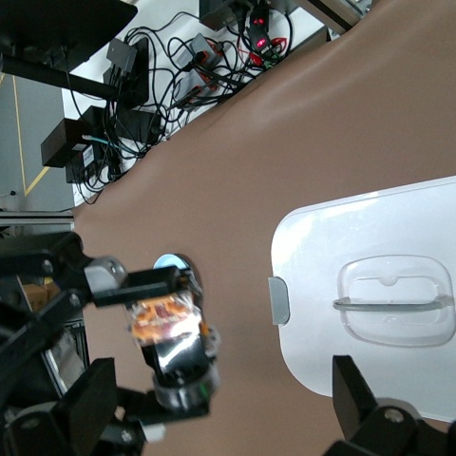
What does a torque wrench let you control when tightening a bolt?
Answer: How much twisting force is applied
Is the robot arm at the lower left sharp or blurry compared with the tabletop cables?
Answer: Blurry
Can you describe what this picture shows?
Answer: A black robot arm is over a brown covered table with a white lid on it, and a tangle of black cables and boxes lies beyond the table's edge.
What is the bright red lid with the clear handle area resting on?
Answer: The lid is white, on a brown surface.
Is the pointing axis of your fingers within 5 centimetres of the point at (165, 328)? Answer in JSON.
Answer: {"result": true}
